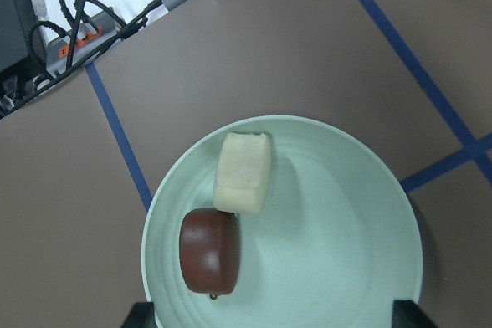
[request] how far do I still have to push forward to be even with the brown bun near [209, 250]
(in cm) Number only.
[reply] 10.6
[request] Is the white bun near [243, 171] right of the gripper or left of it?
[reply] left
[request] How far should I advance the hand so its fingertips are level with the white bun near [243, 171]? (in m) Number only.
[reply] 0.111
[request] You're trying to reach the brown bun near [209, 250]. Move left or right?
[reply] left
